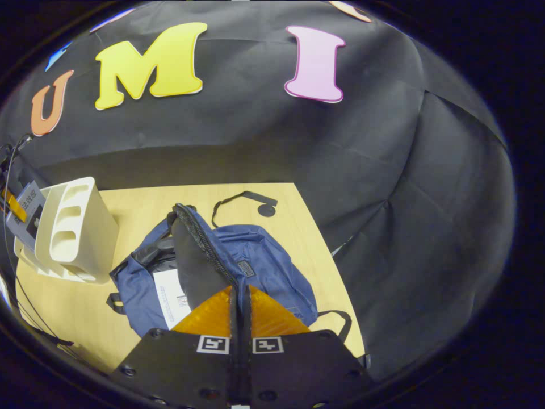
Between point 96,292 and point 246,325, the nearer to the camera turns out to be point 246,325.
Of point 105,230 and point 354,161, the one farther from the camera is point 354,161.
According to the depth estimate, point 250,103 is 437 millimeters from the camera.
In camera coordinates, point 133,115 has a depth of 378 millimeters.
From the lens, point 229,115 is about 452 millimeters away.
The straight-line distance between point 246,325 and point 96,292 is 486 millimeters.
